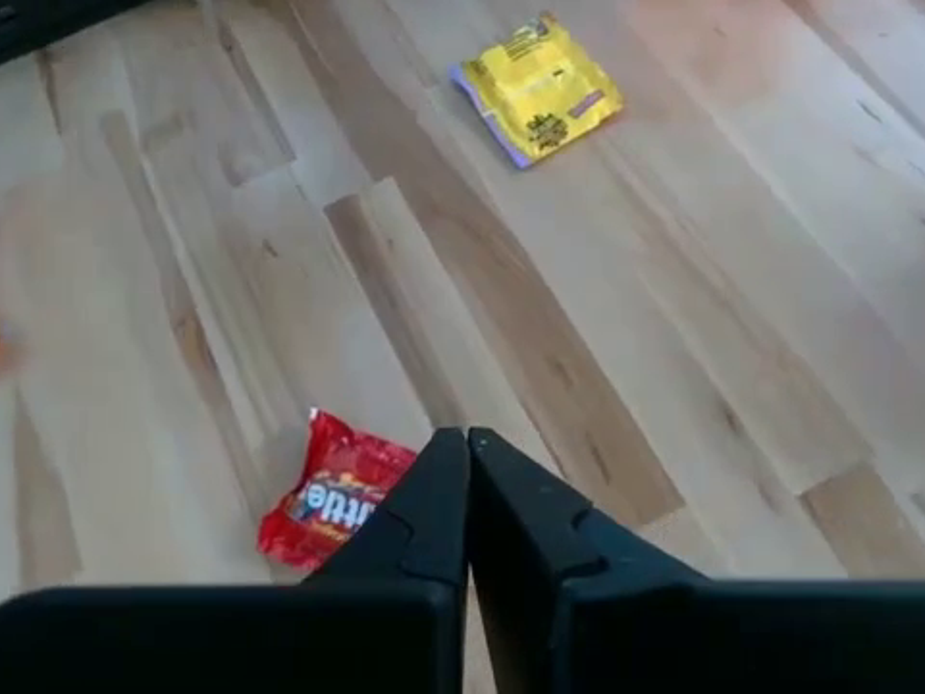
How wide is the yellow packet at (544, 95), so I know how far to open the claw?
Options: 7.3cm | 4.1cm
7.3cm
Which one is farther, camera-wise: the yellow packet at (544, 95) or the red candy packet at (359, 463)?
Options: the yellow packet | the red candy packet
the yellow packet
